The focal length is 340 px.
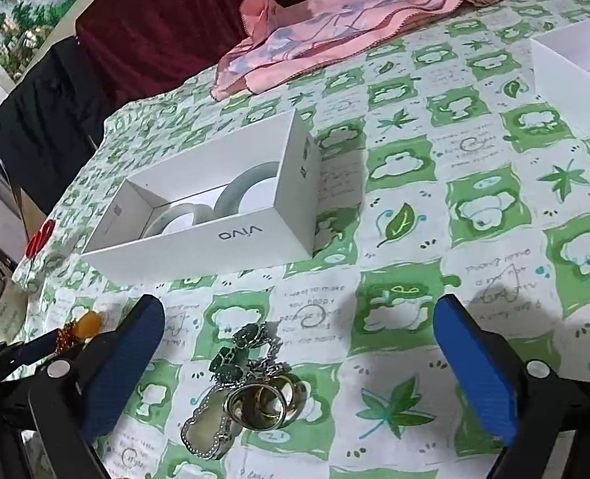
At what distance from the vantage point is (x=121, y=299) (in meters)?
0.251

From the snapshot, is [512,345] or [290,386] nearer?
[512,345]

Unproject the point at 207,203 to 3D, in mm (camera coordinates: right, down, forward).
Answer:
(-74, -29, 276)

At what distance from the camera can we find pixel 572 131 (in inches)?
5.72

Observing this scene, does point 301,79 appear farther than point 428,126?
Yes

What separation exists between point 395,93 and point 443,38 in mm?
112

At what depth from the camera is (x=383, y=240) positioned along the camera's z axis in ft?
0.561

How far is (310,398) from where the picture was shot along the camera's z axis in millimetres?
138

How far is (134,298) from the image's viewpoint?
0.797ft

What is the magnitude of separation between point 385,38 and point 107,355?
1.259 feet

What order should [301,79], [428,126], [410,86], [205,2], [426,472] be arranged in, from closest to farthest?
[426,472]
[428,126]
[410,86]
[301,79]
[205,2]

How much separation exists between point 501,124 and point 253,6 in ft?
1.606

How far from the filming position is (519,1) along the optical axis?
26.2 centimetres

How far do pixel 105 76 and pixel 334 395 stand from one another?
32.34 inches

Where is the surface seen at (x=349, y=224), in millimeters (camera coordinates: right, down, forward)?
(31, -8, 191)

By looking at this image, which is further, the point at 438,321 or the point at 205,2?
the point at 205,2

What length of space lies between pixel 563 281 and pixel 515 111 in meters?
0.128

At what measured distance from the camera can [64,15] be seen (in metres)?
0.667

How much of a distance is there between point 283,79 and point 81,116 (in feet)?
2.461

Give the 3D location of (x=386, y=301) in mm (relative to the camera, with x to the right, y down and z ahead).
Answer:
(42, 29, 150)

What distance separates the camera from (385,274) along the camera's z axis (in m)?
0.159

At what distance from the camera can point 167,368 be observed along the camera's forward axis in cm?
18.4

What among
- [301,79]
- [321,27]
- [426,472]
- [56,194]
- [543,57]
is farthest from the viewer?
[56,194]
